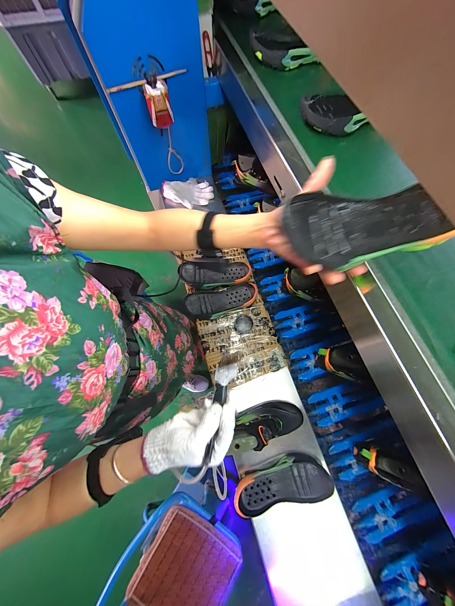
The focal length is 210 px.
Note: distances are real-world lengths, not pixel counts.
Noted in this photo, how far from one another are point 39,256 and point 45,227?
0.033m

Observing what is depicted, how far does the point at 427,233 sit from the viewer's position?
0.885 feet

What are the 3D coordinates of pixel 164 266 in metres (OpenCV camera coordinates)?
(-0.438, -0.258, 1.473)

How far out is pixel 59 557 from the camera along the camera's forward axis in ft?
4.260

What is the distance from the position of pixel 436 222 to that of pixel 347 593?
5.119 ft

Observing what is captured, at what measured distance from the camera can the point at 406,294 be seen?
1.105 feet

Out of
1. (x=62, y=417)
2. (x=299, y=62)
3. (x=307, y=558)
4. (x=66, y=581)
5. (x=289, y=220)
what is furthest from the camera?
(x=66, y=581)

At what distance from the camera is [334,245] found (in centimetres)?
28.3

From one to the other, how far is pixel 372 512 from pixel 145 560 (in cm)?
72.6

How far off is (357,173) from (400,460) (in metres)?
0.681

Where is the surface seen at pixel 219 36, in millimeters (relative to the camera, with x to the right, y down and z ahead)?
(-23, -774, 613)

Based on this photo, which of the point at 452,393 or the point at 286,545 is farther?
the point at 286,545

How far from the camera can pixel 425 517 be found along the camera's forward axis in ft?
1.921

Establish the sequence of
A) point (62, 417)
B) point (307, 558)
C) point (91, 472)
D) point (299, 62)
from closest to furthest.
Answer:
point (62, 417) < point (91, 472) < point (299, 62) < point (307, 558)

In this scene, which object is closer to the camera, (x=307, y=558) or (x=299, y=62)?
(x=299, y=62)

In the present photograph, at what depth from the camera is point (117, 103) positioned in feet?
2.101

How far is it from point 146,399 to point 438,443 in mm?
679

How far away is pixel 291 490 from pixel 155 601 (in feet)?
2.028

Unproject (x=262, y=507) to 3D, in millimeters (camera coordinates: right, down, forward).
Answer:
(86, 504, 520)

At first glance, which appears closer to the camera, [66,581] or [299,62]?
[299,62]

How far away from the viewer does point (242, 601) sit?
102.1 cm

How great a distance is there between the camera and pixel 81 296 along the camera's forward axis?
243 millimetres

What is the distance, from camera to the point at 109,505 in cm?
130.0
